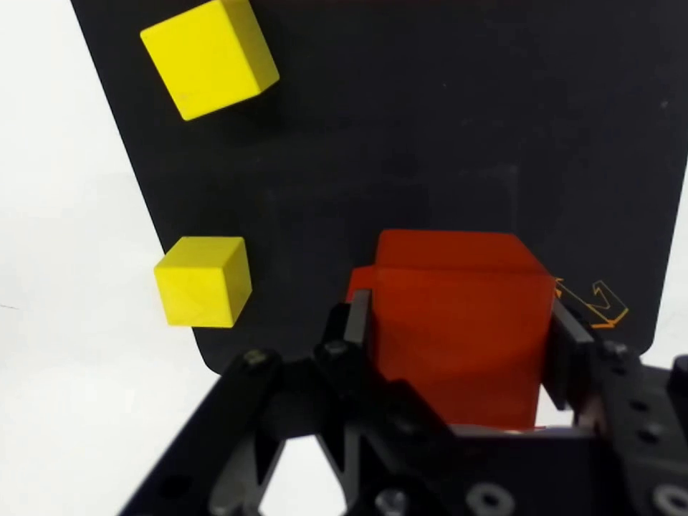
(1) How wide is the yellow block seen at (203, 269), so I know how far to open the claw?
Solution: My estimate is 7 cm.
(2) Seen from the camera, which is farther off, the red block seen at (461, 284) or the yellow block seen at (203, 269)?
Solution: The yellow block is the farther one.
